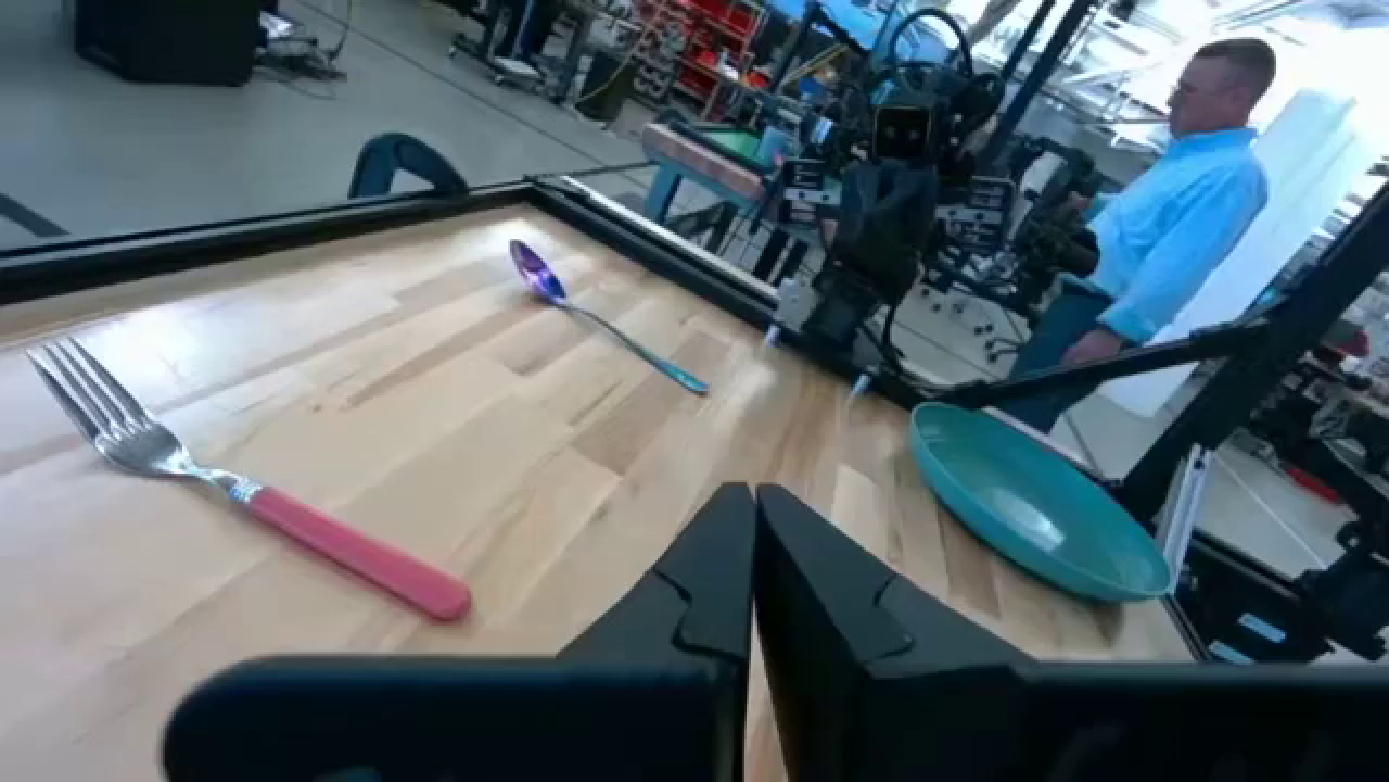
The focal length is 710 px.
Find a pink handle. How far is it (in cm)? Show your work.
Location: (422, 585)
Opposite edges: (256, 492), (464, 609)
Apparent span = √((464 − 256)² + (609 − 492)²) = 239 px
Physical span ≈ 9.9 cm
Distance from the camera = focal length × physical span ÷ apparent span = 710 × 9.9 ÷ 239 = 29.4 cm
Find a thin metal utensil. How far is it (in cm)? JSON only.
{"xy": [532, 268], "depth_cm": 58.3}
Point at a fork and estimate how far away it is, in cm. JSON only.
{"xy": [137, 444], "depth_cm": 28.4}
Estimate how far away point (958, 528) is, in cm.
55.4
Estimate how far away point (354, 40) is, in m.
4.16
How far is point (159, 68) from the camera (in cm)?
265.5
